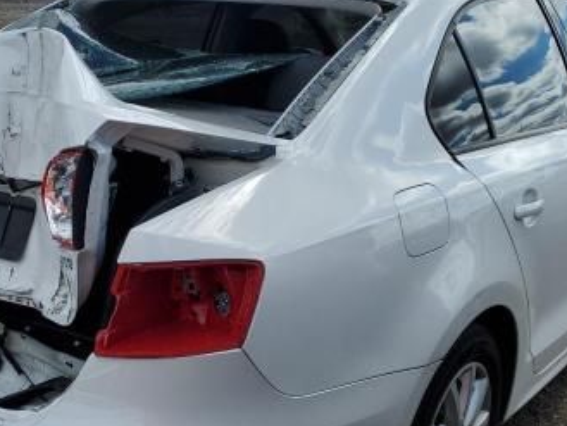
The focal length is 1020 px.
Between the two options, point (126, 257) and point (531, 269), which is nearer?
point (126, 257)

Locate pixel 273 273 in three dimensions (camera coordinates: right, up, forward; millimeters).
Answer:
(-21, -124, 2078)

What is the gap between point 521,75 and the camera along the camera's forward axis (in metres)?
3.42

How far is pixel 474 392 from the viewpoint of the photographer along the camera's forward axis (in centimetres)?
291

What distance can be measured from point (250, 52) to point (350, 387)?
141cm

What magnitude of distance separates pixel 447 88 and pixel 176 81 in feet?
2.62

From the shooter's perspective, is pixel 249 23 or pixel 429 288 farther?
pixel 249 23

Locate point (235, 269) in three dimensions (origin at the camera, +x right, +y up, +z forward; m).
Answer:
(-0.10, -0.12, 2.06)

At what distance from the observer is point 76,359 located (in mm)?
2304

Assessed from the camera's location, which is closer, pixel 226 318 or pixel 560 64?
pixel 226 318

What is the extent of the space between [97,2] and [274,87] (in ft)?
3.37

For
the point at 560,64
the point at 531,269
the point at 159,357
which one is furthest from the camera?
the point at 560,64

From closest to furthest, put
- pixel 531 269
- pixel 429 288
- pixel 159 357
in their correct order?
pixel 159 357, pixel 429 288, pixel 531 269

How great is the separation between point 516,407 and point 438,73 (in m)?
1.13

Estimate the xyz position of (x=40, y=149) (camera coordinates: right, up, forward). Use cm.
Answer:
(-54, 14, 226)

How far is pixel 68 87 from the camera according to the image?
2.26 m

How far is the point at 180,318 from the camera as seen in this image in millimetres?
2080

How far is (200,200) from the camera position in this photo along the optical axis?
2184 mm

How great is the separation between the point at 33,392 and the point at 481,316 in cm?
126

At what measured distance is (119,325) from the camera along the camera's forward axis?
207 cm

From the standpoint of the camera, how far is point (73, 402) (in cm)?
208

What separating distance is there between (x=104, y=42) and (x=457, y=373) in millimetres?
1705

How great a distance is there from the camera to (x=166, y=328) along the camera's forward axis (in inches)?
81.8
